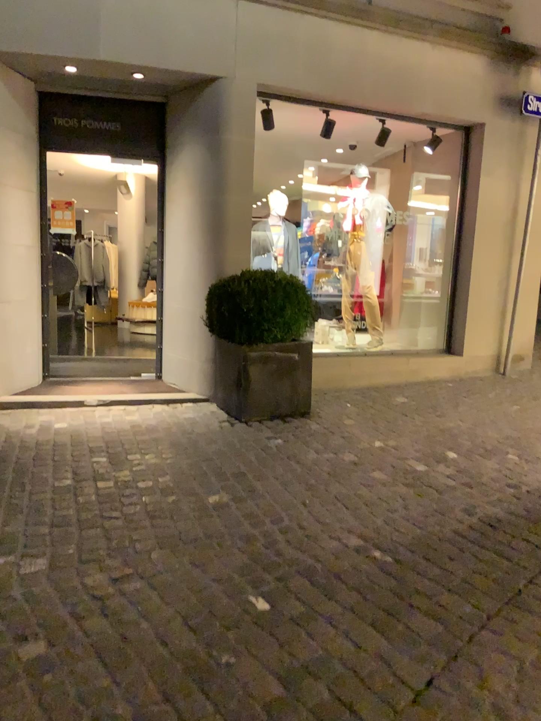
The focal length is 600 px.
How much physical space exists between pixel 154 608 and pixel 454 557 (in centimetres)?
127

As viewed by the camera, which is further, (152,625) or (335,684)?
(152,625)

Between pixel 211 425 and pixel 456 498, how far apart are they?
1.94m

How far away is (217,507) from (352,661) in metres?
1.26

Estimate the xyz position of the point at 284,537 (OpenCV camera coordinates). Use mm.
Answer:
(69, 838, 2701)

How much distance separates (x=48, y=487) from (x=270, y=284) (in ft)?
6.85

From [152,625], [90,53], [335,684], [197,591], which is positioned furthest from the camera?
[90,53]

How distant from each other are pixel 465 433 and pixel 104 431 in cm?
257

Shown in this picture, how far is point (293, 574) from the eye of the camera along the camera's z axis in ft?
7.84

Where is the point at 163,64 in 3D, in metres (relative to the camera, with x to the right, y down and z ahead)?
(-0.81, -2.19, 4.55)

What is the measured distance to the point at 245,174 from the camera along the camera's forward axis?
16.0ft

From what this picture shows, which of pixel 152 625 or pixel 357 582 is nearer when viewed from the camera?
pixel 152 625

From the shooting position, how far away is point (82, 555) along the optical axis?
8.22 ft

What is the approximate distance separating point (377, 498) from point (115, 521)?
1.34 m

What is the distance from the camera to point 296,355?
458cm

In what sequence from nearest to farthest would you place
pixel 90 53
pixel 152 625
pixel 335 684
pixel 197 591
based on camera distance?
pixel 335 684 → pixel 152 625 → pixel 197 591 → pixel 90 53

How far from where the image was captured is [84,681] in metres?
1.77

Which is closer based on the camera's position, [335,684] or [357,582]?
[335,684]

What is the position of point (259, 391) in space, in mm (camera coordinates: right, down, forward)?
(-76, 291, 4473)

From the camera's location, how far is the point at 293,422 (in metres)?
4.52

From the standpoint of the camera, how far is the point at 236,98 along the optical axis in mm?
4820

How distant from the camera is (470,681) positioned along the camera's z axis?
1807 millimetres

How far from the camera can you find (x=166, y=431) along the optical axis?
428 cm
